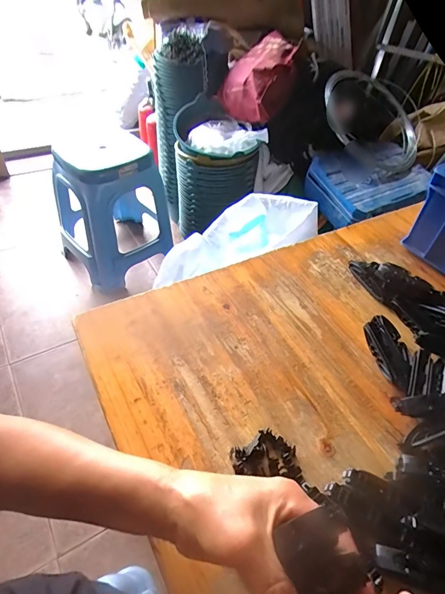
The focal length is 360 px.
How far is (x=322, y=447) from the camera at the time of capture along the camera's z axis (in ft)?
1.13

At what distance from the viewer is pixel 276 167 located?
4.674ft

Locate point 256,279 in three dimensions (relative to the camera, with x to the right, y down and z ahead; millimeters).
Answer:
(47, -24, 497)

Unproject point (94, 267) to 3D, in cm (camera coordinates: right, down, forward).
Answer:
(-51.8, -11.8, 147.4)

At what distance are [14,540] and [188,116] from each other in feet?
4.57

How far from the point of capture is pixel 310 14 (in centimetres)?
171.0

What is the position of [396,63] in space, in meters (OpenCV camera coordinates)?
(0.938, -1.257, 1.958)

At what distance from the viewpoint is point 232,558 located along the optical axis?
0.20 m

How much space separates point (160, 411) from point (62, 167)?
1264 mm

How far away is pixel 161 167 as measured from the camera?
65.09 inches

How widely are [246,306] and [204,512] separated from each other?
27.3 centimetres

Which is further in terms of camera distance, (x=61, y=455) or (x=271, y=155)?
(x=271, y=155)

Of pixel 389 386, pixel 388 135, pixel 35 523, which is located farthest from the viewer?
pixel 388 135

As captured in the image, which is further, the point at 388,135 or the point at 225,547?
the point at 388,135

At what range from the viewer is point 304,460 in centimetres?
33.7

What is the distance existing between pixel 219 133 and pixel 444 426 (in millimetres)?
1212

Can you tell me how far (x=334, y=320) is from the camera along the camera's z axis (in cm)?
45.4

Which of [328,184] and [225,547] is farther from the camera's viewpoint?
[328,184]

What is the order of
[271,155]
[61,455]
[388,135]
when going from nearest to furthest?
[61,455] < [271,155] < [388,135]

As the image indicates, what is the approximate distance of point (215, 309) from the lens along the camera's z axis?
0.45 m

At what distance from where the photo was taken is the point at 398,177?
1.36 metres

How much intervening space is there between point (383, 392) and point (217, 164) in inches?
41.99

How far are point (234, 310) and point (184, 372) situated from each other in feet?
0.35
